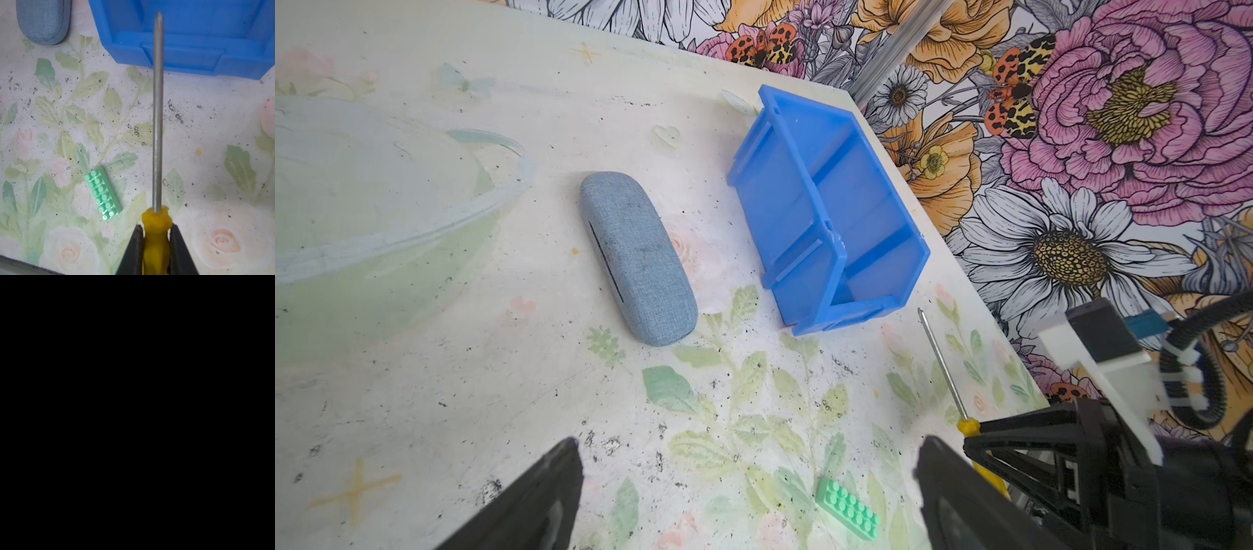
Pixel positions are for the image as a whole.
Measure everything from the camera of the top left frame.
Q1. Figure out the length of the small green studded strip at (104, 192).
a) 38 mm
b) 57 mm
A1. b

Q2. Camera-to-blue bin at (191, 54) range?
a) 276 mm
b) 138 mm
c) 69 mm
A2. b

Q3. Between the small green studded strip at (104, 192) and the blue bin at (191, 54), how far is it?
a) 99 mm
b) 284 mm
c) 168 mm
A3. c

